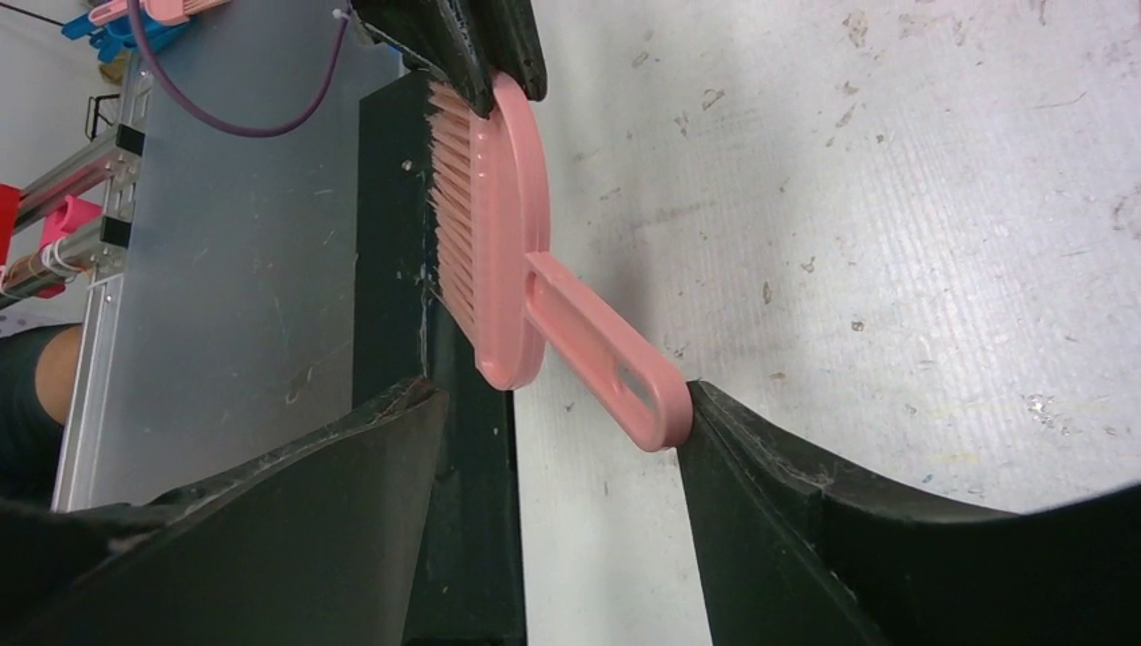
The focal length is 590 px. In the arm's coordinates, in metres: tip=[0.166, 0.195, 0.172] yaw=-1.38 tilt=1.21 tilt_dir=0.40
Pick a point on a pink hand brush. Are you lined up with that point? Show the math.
Pink hand brush: pixel (517, 302)
Going straight down, the gripper lands at: (725, 441)
Offset right in the picture ≈ -0.030 m
Offset up in the picture ≈ 0.037 m
Picture right, in the arm's axes = (cos(yaw), sin(yaw)) = (cos(-1.38), sin(-1.38)) = (0.190, -0.982)
Picture up, in the arm's axes = (-sin(yaw), cos(yaw)) = (0.982, 0.190)
Move = offset right × picture right + offset up × picture up = -0.030 × (0.190, -0.982) + 0.037 × (0.982, 0.190) = (0.031, 0.036) m
Target = tip + move = (0.166, 0.195) + (0.031, 0.036) = (0.197, 0.231) m
Distance to move = √(0.031² + 0.036²) = 0.048 m
Lined up (within 0.02 m)? 0.048 ≥ 0.02, so no
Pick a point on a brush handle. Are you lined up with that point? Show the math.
Brush handle: pixel (604, 353)
Going straight down, the gripper lands at: (725, 441)
Offset right in the picture ≈ 0.010 m (measured parallel to the ground, though from here the point appears left of the landing spot)
Offset up in the picture ≈ 0.011 m
Picture right, in the arm's axes = (cos(yaw), sin(yaw)) = (cos(-1.38), sin(-1.38)) = (0.190, -0.982)
Picture up, in the arm's axes = (-sin(yaw), cos(yaw)) = (0.982, 0.190)
Move = offset right × picture right + offset up × picture up = 0.010 × (0.190, -0.982) + 0.011 × (0.982, 0.190) = (0.013, -0.008) m
Target = tip + move = (0.166, 0.195) + (0.013, -0.008) = (0.179, 0.187) m
Distance to move = √(0.013² + (-0.008)²) = 0.015 m
Lined up (within 0.02 m)? 0.015 < 0.02, so yes
